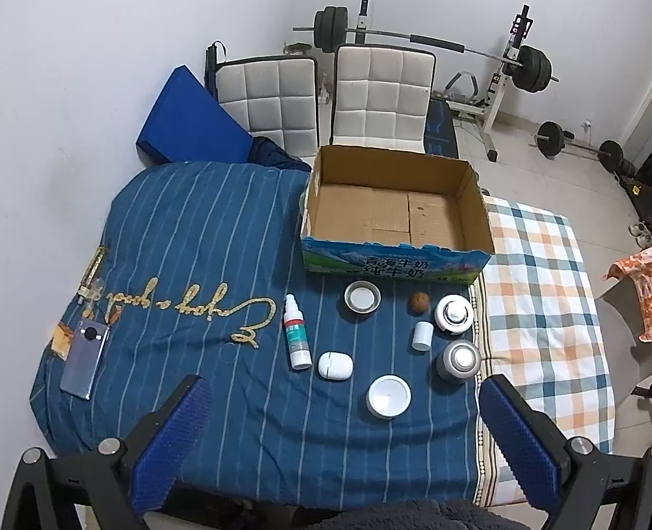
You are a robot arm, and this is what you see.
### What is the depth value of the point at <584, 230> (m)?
1.65 metres

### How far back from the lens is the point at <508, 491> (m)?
0.38 metres

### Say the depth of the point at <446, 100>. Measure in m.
2.07 metres

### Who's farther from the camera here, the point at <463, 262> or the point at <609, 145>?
the point at <609, 145>

